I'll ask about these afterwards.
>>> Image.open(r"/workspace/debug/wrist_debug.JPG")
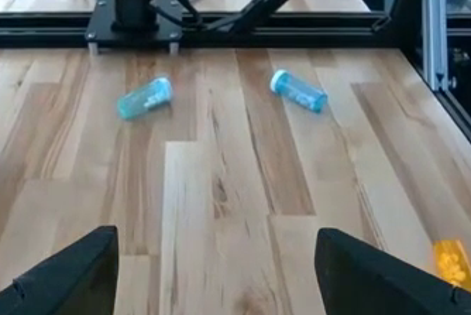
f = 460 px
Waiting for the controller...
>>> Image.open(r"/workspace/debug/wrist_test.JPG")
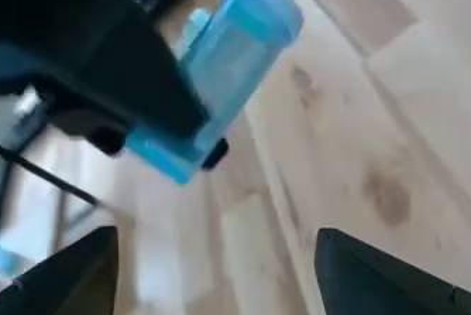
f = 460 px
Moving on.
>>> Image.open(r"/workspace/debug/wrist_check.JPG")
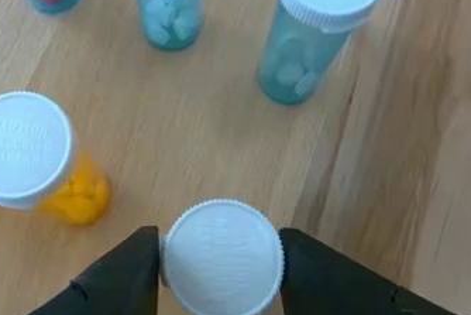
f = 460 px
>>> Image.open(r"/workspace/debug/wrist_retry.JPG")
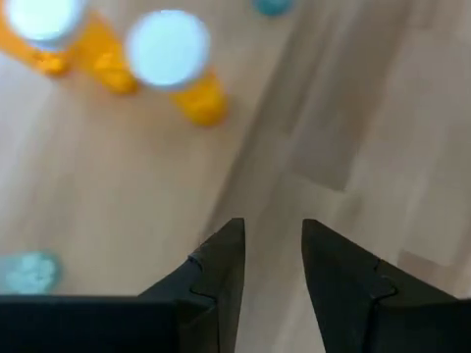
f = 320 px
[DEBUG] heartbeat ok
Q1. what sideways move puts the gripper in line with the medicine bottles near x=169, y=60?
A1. 0.037 meters left

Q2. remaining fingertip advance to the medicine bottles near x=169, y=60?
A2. around 0.015 meters

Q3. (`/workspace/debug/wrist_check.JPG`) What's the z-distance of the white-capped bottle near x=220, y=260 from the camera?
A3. around 0.094 meters

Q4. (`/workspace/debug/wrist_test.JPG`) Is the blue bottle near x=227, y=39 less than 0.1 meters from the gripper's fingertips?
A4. yes

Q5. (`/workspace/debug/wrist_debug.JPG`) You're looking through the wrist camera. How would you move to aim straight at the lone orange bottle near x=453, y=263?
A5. 0.189 meters right, 0.125 meters down

